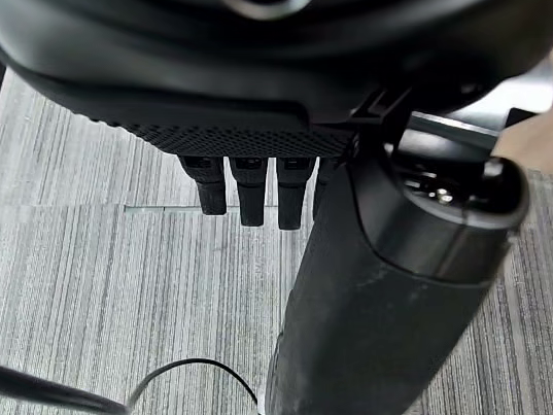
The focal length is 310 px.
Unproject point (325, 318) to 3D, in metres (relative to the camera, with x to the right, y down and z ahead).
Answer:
(0.011, 0.025, 0.070)

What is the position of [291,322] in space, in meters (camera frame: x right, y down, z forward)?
(0.004, 0.033, 0.086)

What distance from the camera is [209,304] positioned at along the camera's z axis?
0.51m

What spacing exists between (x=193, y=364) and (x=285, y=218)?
1.288 feet

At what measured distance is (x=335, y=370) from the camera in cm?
7.3

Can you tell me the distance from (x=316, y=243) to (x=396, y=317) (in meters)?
0.02

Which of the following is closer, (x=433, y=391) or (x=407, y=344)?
(x=407, y=344)

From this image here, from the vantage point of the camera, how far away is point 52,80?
5.7 cm

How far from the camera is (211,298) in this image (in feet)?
1.67

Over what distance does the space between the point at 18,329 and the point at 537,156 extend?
883 millimetres

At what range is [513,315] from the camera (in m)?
0.45

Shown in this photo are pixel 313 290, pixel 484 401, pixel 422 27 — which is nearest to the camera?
pixel 422 27

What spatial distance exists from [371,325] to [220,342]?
1.559 feet

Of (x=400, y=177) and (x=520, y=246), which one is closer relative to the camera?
(x=400, y=177)

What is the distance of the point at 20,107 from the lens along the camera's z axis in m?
0.66

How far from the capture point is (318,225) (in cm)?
7.4

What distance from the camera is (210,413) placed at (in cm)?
45.6

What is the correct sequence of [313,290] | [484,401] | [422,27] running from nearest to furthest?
[422,27], [313,290], [484,401]

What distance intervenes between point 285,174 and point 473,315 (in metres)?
0.09

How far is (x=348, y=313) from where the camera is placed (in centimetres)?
6.5

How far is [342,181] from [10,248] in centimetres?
70.6

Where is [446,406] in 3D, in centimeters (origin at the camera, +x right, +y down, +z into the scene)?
(23.9, 28.0, 42.6)

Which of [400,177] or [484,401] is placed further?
[484,401]
